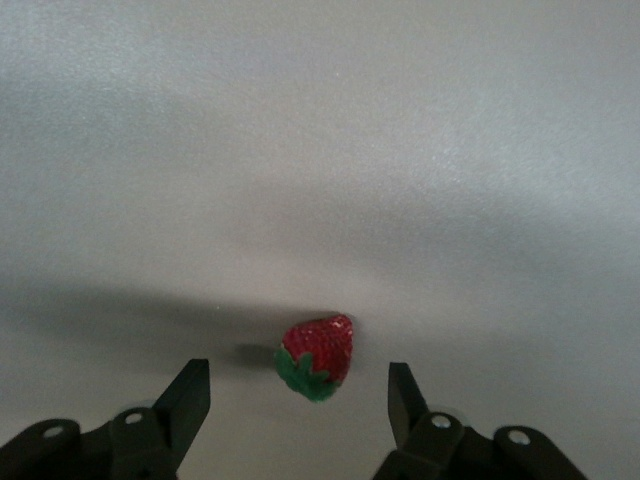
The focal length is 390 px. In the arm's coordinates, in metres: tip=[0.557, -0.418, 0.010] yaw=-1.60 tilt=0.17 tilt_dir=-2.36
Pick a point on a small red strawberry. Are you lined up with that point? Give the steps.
Small red strawberry: at (314, 352)
Spot straight below the gripper: (298, 390)
Error right in the picture ≈ 0.007 m
Error up in the picture ≈ 0.019 m
Picture right, in the arm's axes = (cos(yaw), sin(yaw)) = (cos(-1.60), sin(-1.60)) = (-0.029, -1.000)
Picture up, in the arm's axes = (-sin(yaw), cos(yaw)) = (1.000, -0.029)
Move = error right * picture right + error up * picture up = 0.007 * (-0.029, -1.000) + 0.019 * (1.000, -0.029) = (0.019, -0.008) m
Goal = tip + move = (0.557, -0.418) + (0.019, -0.008) = (0.576, -0.426) m
Distance to move = sqrt(0.019^2 + (-0.008)^2) = 0.021 m
Lined up (within 0.02 m)? 0.021 >= 0.02, so no
